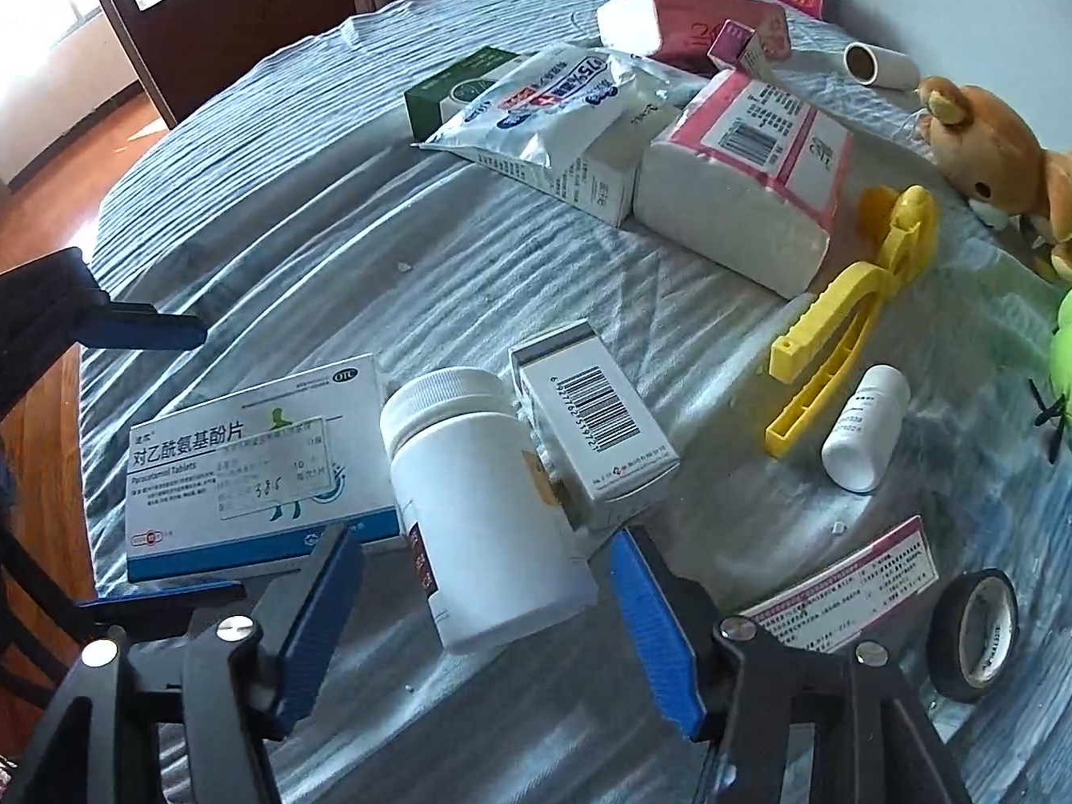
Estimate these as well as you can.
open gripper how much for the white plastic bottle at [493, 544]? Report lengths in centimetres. I'd estimate 4.1 centimeters.
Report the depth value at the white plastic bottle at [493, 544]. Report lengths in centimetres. Maybe 11.9 centimeters.
